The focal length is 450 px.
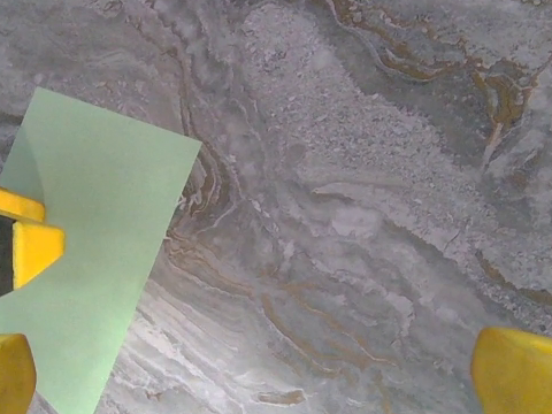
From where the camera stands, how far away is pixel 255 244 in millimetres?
244

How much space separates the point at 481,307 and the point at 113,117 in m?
0.260

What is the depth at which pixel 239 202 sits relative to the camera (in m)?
0.254

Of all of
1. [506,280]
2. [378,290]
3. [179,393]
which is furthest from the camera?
[179,393]

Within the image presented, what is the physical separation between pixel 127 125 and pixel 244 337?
0.168 metres

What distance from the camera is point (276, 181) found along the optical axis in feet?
0.806

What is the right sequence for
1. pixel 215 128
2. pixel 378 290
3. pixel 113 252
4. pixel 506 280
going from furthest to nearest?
1. pixel 113 252
2. pixel 215 128
3. pixel 378 290
4. pixel 506 280

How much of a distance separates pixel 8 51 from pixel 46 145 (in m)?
0.133

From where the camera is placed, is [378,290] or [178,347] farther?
[178,347]

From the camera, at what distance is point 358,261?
218 mm

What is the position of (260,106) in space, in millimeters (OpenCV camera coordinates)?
(-9, -59, 259)

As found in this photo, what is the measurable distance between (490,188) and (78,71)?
1.009 ft

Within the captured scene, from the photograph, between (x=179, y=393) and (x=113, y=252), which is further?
(x=113, y=252)

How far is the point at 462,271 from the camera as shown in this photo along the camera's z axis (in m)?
0.197

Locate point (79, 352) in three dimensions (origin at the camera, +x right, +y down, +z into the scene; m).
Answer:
(-0.128, 0.095, 0.289)

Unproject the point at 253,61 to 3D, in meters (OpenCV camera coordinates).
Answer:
(-0.014, -0.088, 0.267)

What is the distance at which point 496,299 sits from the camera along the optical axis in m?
0.190

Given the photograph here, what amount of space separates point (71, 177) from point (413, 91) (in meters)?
0.245

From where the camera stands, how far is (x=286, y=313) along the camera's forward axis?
230mm

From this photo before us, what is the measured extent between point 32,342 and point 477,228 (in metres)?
0.295

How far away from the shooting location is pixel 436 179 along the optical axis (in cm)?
20.8

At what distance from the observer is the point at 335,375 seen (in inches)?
8.40

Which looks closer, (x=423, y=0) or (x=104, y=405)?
(x=423, y=0)
